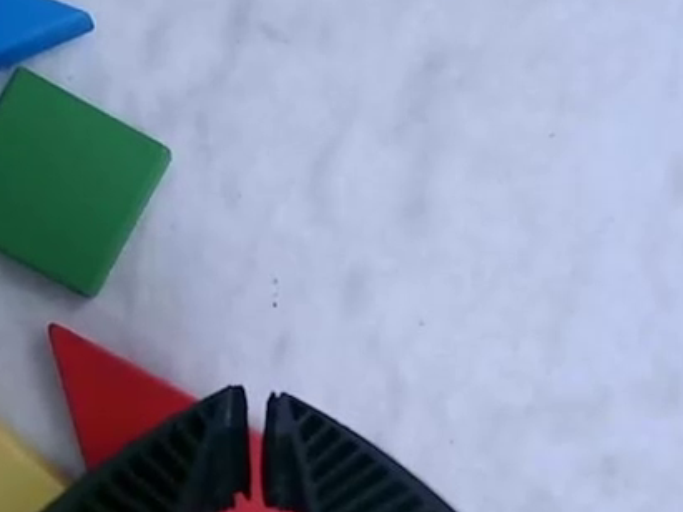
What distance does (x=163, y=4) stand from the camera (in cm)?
17.0

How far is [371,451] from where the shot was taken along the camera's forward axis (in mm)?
112

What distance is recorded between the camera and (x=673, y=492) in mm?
172

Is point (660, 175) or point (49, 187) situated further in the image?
point (660, 175)

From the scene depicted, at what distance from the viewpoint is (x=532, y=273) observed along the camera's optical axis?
0.17m

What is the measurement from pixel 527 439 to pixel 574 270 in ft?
0.13

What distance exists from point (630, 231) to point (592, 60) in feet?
0.14

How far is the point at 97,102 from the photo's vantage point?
16.4 centimetres

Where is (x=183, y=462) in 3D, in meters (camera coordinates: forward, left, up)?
(0.111, 0.024, -0.031)

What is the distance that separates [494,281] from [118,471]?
0.320 ft

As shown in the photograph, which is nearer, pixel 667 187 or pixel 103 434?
pixel 103 434

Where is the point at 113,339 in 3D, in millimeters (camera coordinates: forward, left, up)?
(158, 49, -18)

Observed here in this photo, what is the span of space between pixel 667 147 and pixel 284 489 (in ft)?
0.41

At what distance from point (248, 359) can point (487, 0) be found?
100mm

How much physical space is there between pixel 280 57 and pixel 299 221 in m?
0.04

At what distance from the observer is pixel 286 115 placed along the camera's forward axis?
0.560ft

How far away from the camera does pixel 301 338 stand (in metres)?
0.16

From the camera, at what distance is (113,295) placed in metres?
0.16

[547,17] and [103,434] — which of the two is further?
[547,17]

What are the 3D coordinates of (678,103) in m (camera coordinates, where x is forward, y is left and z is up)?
(0.185, -0.079, 0.035)

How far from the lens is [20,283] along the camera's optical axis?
15.6cm
